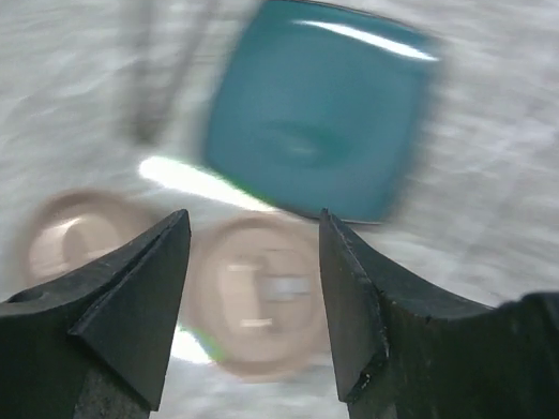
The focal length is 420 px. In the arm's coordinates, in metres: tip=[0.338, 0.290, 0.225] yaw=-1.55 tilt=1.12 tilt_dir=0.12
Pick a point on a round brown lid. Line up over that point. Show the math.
Round brown lid: pixel (255, 311)
Where the gripper would land: (304, 247)
Error right in the image ~ -0.034 m
Error up in the image ~ -0.043 m
Image right, in the arm's axes = (cos(yaw), sin(yaw)) = (cos(-1.55), sin(-1.55)) = (0.021, -1.000)
Image up, in the arm's axes = (-sin(yaw), cos(yaw)) = (1.000, 0.021)
Move = error right * image right + error up * image up = -0.034 * (0.021, -1.000) + (-0.043) * (1.000, 0.021) = (-0.044, 0.033) m
Target = tip + move = (0.338, 0.290) + (-0.044, 0.033) = (0.294, 0.323) m
Length of the move = sqrt((-0.044)**2 + 0.033**2) = 0.055 m
Lined up before moving (within 0.02 m)? 0.055 >= 0.02, so no
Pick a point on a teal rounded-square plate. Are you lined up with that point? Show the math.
Teal rounded-square plate: pixel (319, 107)
Where the gripper would land: (304, 247)
Error right in the image ~ 0.010 m
Error up in the image ~ 0.123 m
Image right, in the arm's axes = (cos(yaw), sin(yaw)) = (cos(-1.55), sin(-1.55)) = (0.021, -1.000)
Image up, in the arm's axes = (-sin(yaw), cos(yaw)) = (1.000, 0.021)
Move = error right * image right + error up * image up = 0.010 * (0.021, -1.000) + 0.123 * (1.000, 0.021) = (0.123, -0.007) m
Target = tip + move = (0.338, 0.290) + (0.123, -0.007) = (0.461, 0.283) m
Length of the move = sqrt(0.123**2 + (-0.007)**2) = 0.123 m
Lined up (within 0.02 m)? 0.123 >= 0.02, so no
